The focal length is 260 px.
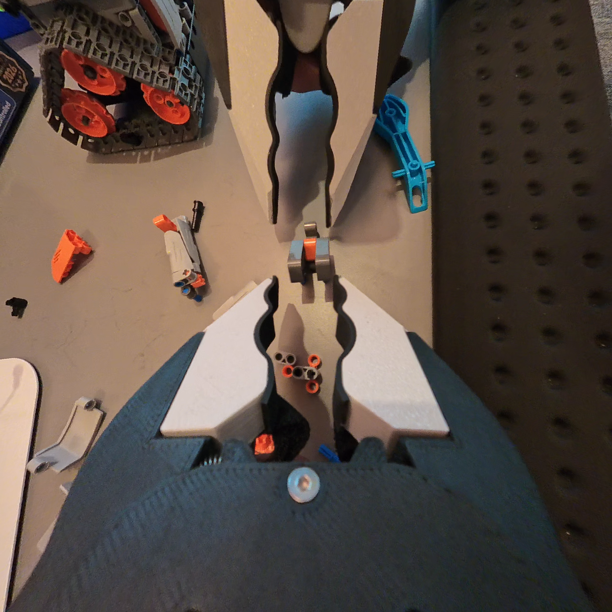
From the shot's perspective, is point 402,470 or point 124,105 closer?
point 402,470

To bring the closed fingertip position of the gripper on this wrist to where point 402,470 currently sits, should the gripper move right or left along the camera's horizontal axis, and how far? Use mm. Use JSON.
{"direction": "right", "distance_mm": 19}

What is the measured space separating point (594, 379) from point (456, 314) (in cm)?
6.6

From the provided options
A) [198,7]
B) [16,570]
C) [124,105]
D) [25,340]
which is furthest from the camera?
[124,105]

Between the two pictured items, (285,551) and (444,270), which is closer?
(285,551)

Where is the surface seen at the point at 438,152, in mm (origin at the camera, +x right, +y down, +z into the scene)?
(90, -104, 175)

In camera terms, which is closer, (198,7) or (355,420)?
(355,420)

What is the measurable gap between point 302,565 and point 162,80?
0.886ft

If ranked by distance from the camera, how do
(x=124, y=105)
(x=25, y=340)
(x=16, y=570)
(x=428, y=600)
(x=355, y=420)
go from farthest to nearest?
(x=124, y=105)
(x=25, y=340)
(x=16, y=570)
(x=355, y=420)
(x=428, y=600)

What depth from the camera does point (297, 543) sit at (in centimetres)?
4.2

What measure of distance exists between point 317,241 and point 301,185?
67 millimetres

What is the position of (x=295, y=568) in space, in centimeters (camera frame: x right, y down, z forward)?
(-0.2, 4.1, 4.0)

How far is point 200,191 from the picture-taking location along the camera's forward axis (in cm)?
21.5

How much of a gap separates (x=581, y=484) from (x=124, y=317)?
0.943 feet

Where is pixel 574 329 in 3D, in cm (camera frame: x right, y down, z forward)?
(13.6, 1.2, 13.0)

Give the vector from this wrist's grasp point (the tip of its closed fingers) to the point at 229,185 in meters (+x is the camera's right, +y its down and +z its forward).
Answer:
(-0.063, -0.084, 0.060)

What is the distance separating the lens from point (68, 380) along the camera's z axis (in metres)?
0.195

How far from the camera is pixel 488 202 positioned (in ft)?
0.500

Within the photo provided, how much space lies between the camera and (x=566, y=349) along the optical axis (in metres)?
0.129

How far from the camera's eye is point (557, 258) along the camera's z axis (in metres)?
0.139

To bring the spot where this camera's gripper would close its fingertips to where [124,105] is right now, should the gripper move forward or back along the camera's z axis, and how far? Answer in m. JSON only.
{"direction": "forward", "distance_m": 0.102}

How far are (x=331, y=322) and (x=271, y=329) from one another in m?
0.071

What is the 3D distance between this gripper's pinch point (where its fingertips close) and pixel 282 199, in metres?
0.085

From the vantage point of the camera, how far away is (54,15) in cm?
16.7

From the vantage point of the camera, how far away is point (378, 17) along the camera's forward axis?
0.114m

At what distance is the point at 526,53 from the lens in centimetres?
17.0

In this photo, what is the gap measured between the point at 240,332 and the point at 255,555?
62 mm
